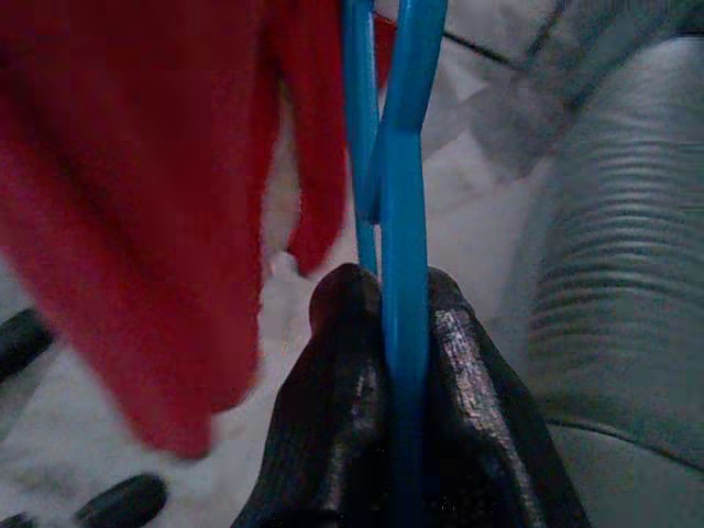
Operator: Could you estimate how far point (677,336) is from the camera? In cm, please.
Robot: 39
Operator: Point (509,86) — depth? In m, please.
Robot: 0.94
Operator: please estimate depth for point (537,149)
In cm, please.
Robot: 90
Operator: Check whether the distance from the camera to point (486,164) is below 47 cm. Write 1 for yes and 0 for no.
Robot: 0
